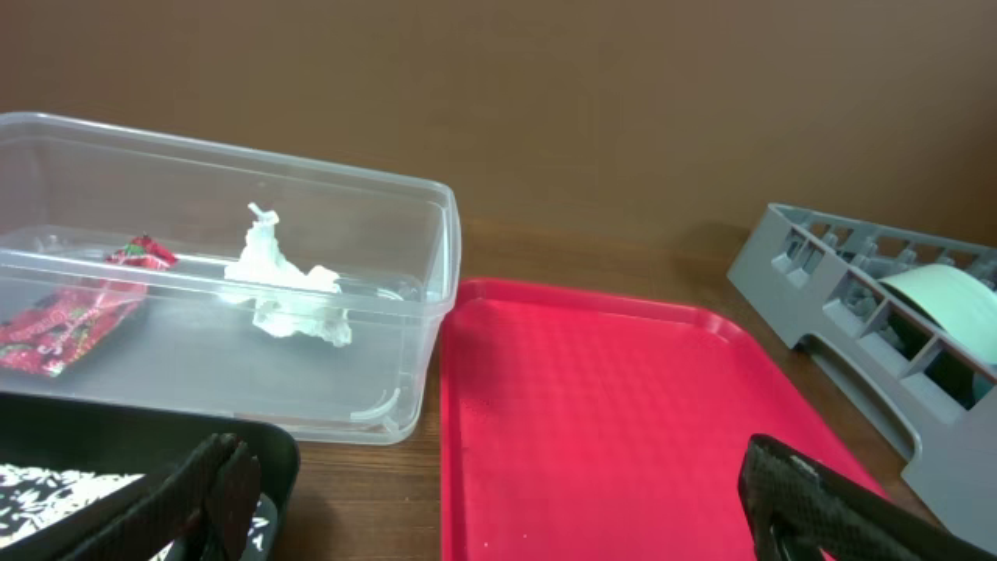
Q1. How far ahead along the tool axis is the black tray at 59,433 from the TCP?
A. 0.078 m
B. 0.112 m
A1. B

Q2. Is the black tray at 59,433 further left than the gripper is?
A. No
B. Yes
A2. B

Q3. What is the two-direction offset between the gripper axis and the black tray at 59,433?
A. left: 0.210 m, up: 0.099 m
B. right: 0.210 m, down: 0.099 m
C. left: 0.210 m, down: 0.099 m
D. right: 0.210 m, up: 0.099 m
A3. C

